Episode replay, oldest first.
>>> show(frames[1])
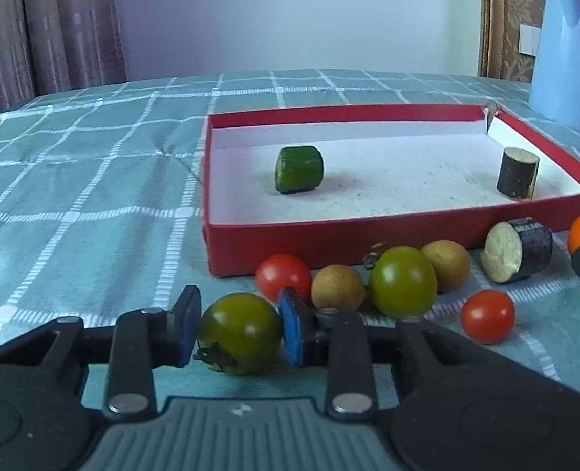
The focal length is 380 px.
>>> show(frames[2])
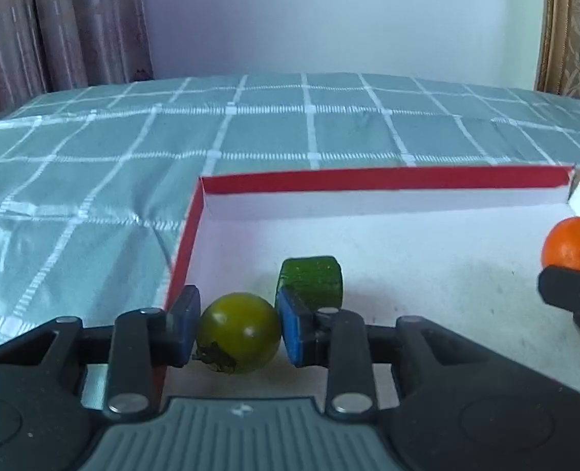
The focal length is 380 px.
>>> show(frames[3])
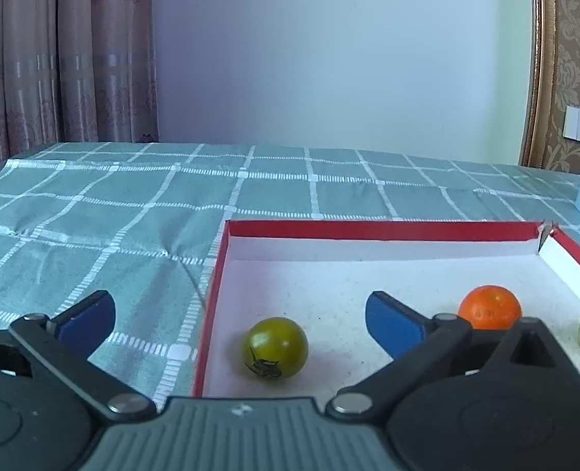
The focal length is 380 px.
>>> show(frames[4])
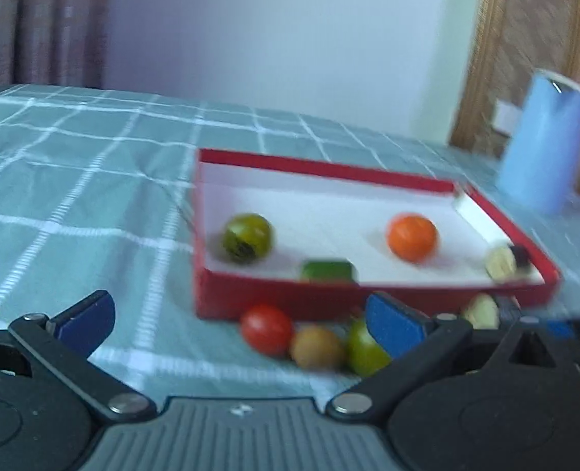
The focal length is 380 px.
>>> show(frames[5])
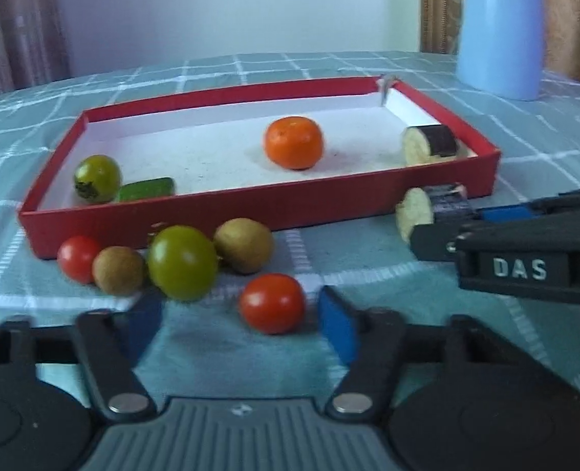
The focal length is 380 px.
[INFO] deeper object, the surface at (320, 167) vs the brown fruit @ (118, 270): surface at (320, 167)
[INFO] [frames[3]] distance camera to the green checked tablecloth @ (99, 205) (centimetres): 38.0
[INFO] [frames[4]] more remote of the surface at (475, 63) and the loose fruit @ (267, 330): surface at (475, 63)
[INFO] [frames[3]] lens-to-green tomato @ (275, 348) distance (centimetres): 18.6
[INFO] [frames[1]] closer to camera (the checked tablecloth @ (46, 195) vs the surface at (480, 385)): surface at (480, 385)
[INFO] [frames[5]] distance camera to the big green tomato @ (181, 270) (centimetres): 16.4
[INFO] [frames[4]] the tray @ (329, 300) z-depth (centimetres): 21.3
